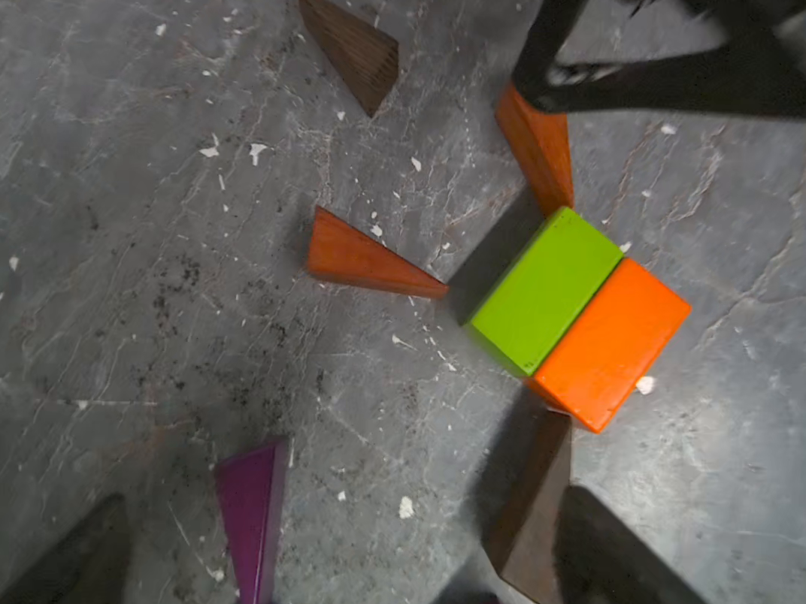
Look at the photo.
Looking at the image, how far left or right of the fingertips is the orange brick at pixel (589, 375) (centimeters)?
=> Right: 9.1cm.
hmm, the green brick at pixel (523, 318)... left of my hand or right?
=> Right.
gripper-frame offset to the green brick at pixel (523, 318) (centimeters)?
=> Right: 7.0cm, down: 2.5cm, forward: 9.8cm.
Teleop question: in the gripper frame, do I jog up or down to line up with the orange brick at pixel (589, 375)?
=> Down.
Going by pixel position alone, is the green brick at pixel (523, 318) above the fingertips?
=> Yes.
